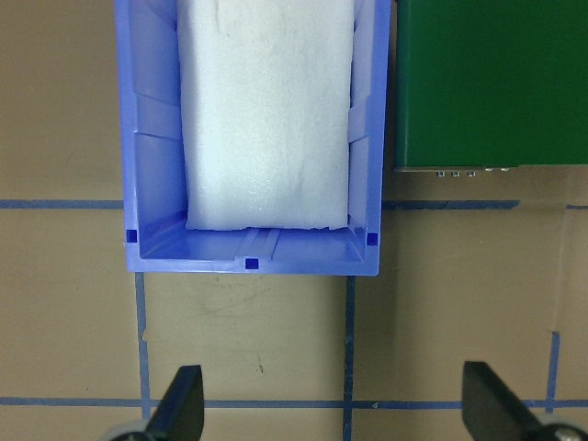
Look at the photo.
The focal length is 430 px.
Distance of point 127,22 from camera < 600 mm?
yep
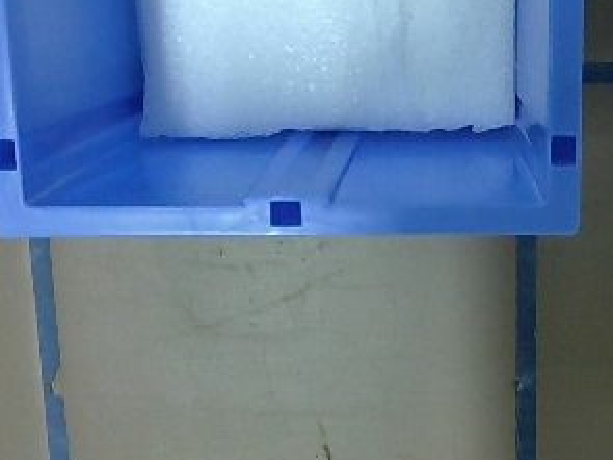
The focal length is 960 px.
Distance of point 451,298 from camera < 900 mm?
yep
